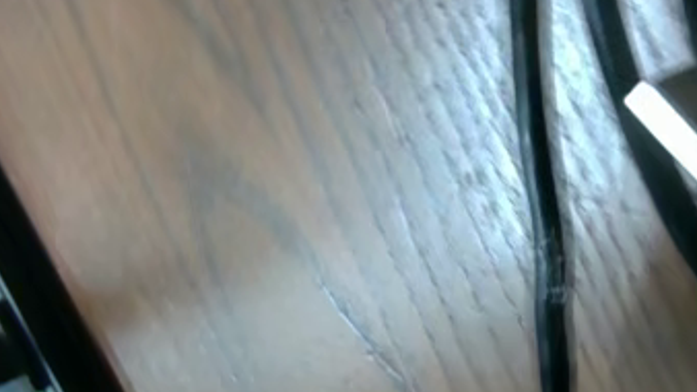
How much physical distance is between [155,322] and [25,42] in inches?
4.18

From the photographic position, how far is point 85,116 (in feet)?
0.774

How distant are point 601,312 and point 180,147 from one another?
0.129 m

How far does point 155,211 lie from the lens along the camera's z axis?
0.221 m

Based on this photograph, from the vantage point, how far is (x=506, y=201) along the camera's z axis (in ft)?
0.376

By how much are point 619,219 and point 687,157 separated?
2.0 cm

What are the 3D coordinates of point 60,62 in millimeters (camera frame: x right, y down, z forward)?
(-91, -42, 235)

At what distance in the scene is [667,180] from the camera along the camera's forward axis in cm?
9.1

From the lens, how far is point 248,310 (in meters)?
0.198

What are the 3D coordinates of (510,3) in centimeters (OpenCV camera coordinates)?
(2.5, -2.9, 10.3)

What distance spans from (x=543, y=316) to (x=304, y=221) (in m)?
0.066

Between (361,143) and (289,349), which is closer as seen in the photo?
(361,143)

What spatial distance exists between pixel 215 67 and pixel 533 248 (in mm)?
93

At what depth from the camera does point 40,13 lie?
23.4cm

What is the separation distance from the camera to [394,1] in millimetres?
120

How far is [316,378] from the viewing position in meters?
0.182

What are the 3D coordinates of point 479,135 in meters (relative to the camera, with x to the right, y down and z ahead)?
(0.023, -0.010, 0.115)

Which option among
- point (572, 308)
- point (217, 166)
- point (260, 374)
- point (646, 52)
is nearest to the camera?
point (646, 52)

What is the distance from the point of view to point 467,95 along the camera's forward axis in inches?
4.50

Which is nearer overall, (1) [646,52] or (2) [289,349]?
(1) [646,52]

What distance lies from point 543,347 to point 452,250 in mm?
25

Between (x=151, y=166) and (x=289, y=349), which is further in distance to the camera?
(x=151, y=166)

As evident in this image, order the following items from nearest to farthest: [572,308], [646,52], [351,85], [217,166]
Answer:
1. [646,52]
2. [572,308]
3. [351,85]
4. [217,166]
